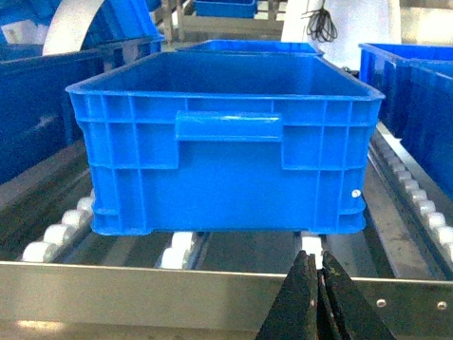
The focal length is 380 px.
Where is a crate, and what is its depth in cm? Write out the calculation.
Location: (239, 141)
Endpoints: (86, 143), (368, 141)
Apparent size = √((368 − 86)² + (143 − 141)²) = 282 px
Physical size ≈ 29.2 cm
Depth = focal length × physical size ÷ apparent size = 380 × 29.2 ÷ 282 = 39.3 cm
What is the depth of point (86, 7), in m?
0.710
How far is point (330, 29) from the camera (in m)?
1.555
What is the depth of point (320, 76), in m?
0.699
